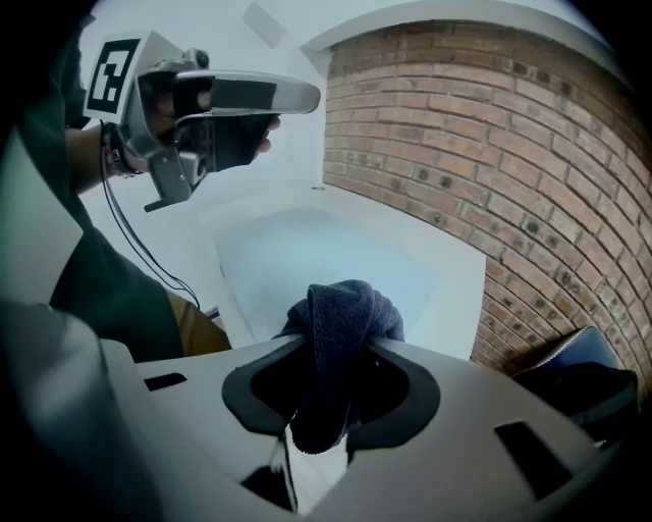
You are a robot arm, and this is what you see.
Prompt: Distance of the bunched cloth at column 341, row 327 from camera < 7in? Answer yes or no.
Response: yes

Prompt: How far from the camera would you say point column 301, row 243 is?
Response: 13.4in or so.

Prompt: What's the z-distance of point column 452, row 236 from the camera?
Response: About 16.6in from the camera.

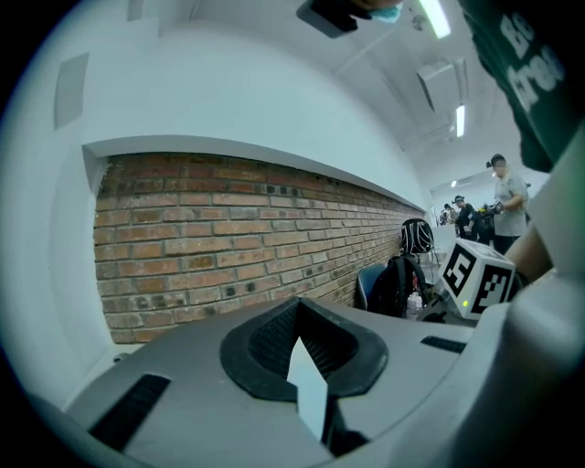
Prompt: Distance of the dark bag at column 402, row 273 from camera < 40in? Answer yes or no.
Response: yes

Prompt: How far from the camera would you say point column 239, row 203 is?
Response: 21.1in or so.

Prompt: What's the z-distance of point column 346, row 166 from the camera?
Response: About 29.1in from the camera.

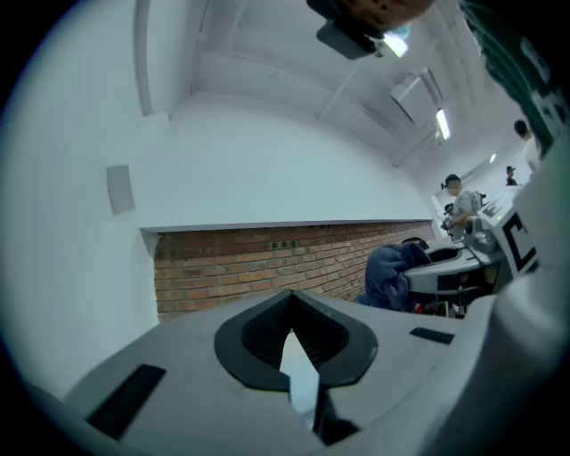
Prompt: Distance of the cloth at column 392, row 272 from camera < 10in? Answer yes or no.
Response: yes

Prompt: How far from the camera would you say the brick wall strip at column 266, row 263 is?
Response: 32.2in or so.

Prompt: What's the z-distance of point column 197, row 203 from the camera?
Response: About 25.4in from the camera.

